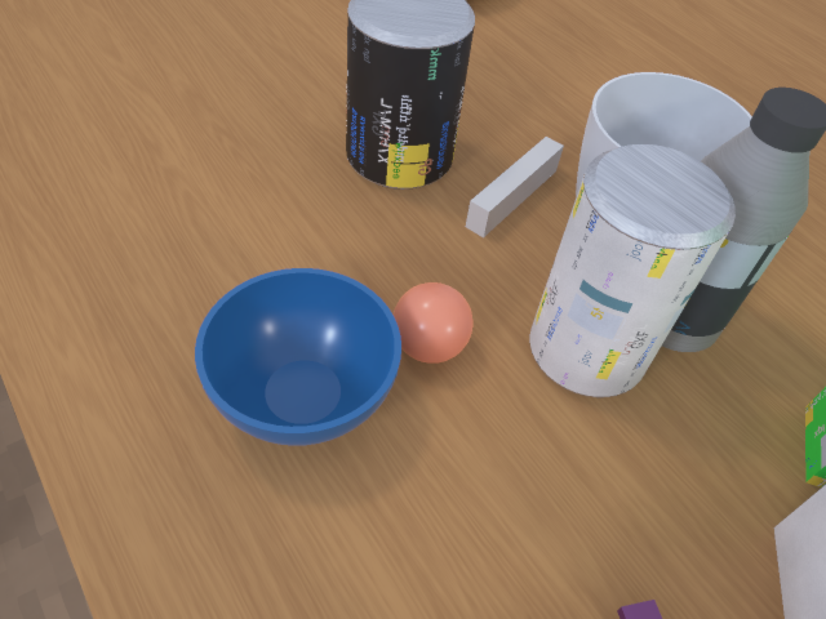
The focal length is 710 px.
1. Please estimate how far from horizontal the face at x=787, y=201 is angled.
Around 65°
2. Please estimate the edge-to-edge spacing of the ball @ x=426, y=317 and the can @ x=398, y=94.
Around 4 inches
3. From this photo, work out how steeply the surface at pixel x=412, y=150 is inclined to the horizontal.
Around 90°
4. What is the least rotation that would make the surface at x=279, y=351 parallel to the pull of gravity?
Around 50°
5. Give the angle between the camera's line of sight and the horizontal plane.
Around 51°
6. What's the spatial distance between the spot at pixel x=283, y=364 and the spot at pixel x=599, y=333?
Around 6 inches
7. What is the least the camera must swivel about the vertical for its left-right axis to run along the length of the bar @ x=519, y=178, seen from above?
Around 51°
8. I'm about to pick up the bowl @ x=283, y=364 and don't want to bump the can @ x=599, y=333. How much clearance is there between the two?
Around 3 inches
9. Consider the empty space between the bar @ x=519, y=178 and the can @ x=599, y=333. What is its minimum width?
Around 3 inches
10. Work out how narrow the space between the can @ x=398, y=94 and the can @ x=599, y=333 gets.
Around 5 inches
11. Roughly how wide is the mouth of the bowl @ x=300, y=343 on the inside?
Around 4 inches
